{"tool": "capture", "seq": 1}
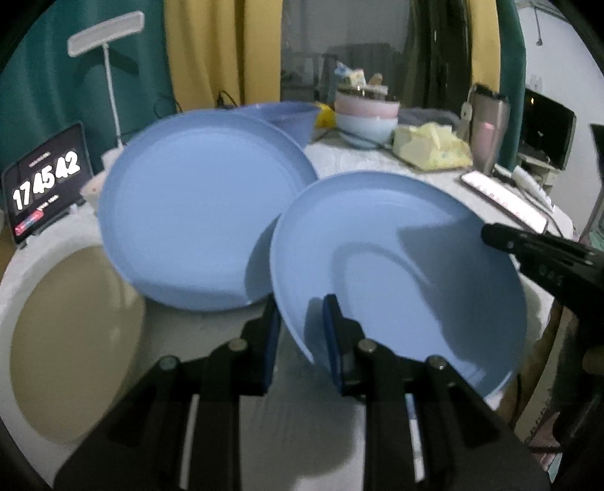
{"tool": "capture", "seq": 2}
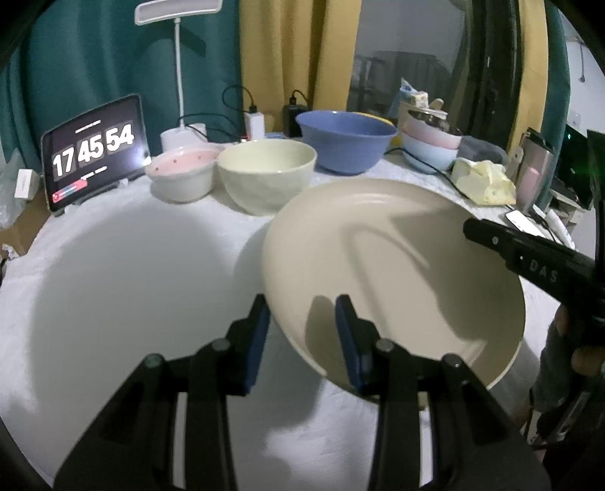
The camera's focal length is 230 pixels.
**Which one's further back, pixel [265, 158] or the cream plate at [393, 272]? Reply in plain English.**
Pixel [265, 158] lies farther out.

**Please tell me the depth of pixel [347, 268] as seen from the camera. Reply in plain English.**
164 mm from the camera.

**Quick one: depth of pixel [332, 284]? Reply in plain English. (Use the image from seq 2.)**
Pixel [332, 284] sits about 151 mm away.

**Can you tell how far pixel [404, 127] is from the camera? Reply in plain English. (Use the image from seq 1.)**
Roughly 315 mm from the viewpoint.

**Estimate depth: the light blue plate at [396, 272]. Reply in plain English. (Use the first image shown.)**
I'd estimate 159 mm.

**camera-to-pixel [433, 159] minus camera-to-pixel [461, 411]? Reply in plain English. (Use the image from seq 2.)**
305 mm more distance.

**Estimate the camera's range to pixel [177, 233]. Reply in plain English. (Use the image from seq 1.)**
Its depth is about 163 mm.

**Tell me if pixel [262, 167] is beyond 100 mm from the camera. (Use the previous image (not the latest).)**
Yes

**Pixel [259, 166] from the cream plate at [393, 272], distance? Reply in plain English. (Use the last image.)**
233 mm or so.

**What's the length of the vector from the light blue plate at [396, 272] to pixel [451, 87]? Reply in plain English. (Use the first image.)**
Approximately 1079 mm.

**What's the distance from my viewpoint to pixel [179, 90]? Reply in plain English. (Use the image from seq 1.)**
Depth: 356 mm.

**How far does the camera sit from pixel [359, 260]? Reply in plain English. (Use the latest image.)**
It's about 173 mm away.

